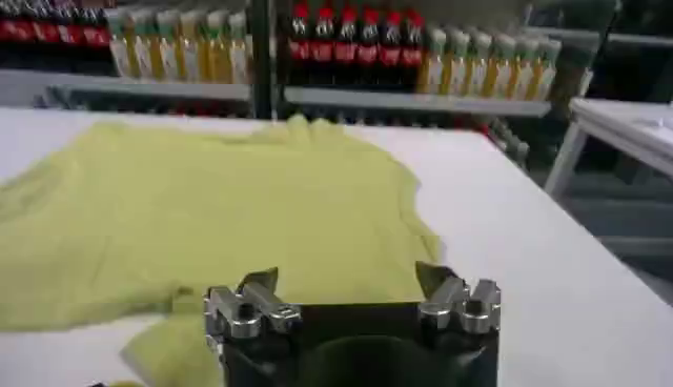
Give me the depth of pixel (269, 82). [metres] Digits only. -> 1.005
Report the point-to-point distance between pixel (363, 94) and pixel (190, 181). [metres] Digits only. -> 0.770
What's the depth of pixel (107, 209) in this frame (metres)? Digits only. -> 0.379
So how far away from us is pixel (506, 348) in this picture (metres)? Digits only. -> 0.266
